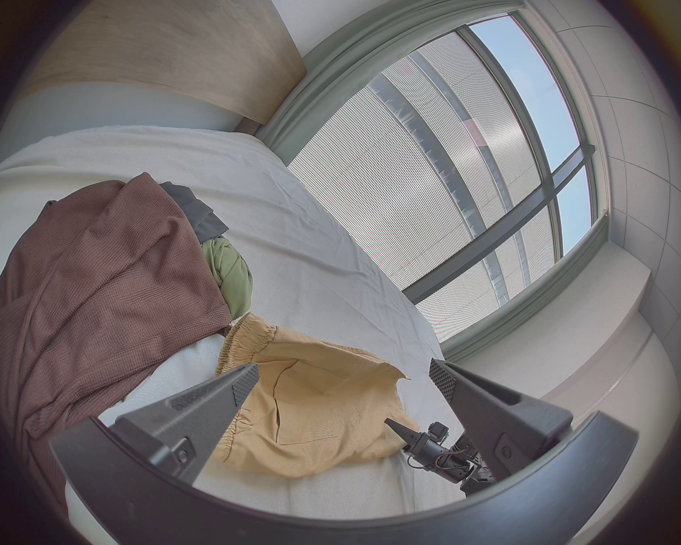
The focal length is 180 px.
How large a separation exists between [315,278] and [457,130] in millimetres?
1332

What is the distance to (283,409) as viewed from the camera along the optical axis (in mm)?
181

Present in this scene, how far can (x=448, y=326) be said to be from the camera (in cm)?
160.9

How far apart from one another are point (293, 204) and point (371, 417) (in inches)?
27.99

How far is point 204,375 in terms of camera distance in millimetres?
147

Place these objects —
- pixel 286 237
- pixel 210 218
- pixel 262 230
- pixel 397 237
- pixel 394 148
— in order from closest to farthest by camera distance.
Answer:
pixel 210 218, pixel 262 230, pixel 286 237, pixel 394 148, pixel 397 237

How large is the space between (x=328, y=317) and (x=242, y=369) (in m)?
0.363

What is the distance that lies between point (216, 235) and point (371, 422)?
41.1 cm

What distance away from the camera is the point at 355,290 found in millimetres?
656

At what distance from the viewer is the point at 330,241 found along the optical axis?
77.1cm

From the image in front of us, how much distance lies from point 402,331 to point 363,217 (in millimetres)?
774

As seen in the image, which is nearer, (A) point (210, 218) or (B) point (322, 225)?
(A) point (210, 218)

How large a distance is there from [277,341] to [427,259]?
145.0 cm

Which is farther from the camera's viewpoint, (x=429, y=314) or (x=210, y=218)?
(x=429, y=314)

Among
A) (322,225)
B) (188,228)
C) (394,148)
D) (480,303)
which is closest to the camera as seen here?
(188,228)

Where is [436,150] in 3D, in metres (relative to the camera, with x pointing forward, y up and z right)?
(0.972, 0.798, 0.628)

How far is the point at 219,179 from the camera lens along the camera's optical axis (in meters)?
0.390

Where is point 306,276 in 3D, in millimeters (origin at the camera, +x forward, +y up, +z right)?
(467, -8, -86)

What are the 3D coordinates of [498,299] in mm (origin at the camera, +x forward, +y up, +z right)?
(1435, -257, 1550)

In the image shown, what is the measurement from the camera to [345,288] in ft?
1.968

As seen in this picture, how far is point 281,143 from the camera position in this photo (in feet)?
2.867

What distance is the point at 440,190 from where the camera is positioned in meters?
1.101

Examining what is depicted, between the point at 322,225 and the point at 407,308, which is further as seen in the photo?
the point at 407,308
